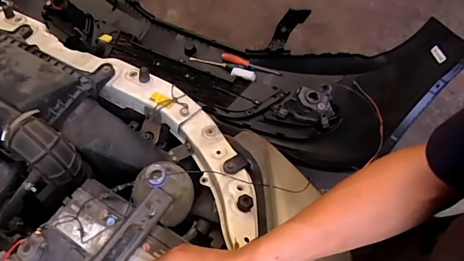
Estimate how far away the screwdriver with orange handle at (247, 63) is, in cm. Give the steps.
Endpoints: (221, 56), (282, 73)
Physical size ≈ 26.4 cm
Apparent size = √((282 − 221)² + (73 − 56)²) = 63 px
Focal length ≈ 360 px
Depth = focal length × physical size / apparent size = 360 × 26.4 / 63 = 150.9 cm
